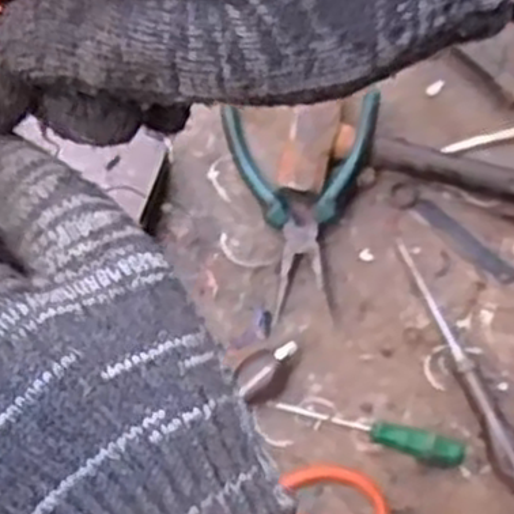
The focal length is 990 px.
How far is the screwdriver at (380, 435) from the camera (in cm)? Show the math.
Opposite edges: (276, 401), (464, 464)
True size across the view: about 14.9 cm
Apparent size = sqrt((464 - 276)^2 + (464 - 401)^2) = 198 px
Depth = focal length * true size / apparent size = 990 * 14.9 / 198 = 74.5 cm
